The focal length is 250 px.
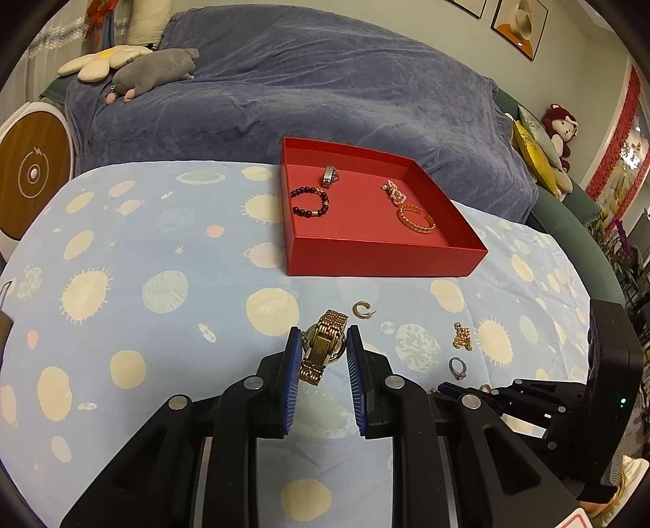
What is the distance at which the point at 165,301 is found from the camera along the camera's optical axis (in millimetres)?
188

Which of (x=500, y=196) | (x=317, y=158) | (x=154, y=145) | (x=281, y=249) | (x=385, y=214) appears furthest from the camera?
(x=500, y=196)

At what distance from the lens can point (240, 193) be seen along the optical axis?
0.307 m

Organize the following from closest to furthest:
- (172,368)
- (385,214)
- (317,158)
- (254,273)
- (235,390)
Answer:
1. (235,390)
2. (172,368)
3. (254,273)
4. (385,214)
5. (317,158)

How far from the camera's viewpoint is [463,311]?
265mm

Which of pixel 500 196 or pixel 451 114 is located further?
pixel 451 114

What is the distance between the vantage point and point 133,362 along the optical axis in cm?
14.5

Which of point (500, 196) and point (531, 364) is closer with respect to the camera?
point (531, 364)

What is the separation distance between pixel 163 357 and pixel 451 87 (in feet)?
5.425

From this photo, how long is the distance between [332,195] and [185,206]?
203 mm

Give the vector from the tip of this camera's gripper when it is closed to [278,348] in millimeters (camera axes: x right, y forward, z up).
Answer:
(-37, 59, -24)

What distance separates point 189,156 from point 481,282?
0.897 m

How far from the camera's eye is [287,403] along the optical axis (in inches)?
2.77

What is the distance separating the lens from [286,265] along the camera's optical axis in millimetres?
247

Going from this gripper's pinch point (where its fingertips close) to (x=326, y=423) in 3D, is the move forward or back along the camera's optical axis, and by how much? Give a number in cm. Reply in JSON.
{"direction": "forward", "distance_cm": 2.8}

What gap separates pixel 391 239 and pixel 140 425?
13.08 inches

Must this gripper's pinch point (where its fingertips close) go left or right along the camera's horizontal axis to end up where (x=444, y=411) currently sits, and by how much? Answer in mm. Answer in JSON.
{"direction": "right", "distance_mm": 37}

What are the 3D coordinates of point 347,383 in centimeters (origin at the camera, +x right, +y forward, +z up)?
(1.7, 18.4, -8.6)

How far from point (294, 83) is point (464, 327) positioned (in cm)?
112.5

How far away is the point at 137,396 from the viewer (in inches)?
5.13

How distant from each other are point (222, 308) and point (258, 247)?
0.263 feet

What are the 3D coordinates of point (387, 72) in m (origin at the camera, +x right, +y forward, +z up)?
(0.298, 0.916, 0.983)

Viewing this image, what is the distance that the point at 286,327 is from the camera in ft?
0.667

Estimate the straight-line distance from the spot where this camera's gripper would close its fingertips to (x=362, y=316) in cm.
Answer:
10.2

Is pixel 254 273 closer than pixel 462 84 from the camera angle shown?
Yes

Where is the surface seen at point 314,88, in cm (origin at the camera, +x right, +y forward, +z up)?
(-5.2, 87.8, 79.9)

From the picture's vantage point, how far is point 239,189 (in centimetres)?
31.3
